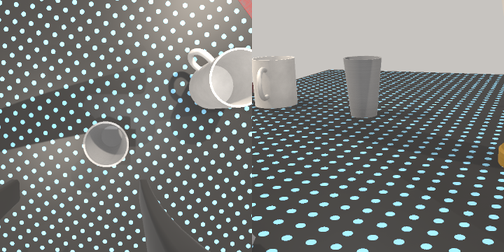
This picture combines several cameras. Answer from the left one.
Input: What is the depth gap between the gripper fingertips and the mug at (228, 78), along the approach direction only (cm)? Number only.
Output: 27.8
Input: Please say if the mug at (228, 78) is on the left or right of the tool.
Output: right
